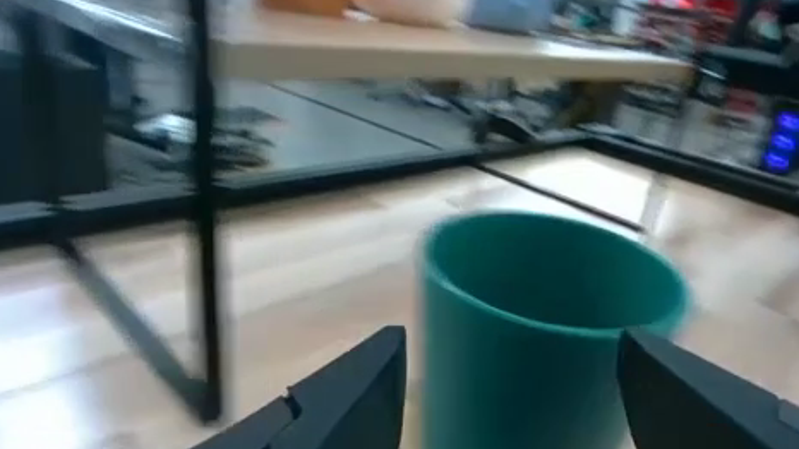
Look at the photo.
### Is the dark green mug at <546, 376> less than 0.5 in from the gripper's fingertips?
nope

